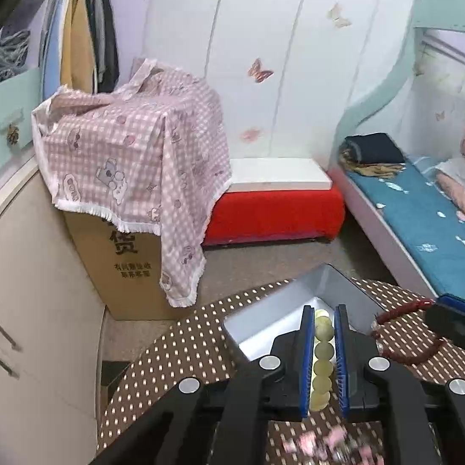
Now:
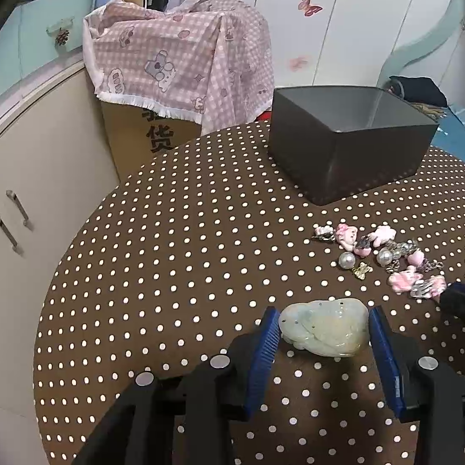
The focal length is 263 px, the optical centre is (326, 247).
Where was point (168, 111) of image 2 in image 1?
[126, 225]
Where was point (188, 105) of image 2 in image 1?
[144, 217]
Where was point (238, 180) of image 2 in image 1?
hidden
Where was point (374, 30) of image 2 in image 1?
[326, 90]
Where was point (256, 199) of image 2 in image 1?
hidden
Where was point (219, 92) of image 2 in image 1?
[172, 204]
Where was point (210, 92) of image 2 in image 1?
[164, 206]
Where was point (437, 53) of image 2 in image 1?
[391, 104]
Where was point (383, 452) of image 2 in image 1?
out of view
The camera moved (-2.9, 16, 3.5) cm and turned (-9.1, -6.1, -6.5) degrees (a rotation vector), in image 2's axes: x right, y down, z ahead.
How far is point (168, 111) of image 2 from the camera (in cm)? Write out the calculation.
Match in image 1: (126, 225)
Lens distortion: too large to triangulate
Estimated depth ≈ 53.0 cm
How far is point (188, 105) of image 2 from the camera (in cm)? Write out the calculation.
Match in image 1: (144, 217)
Lens distortion: too large to triangulate
Estimated depth ≈ 55.1 cm
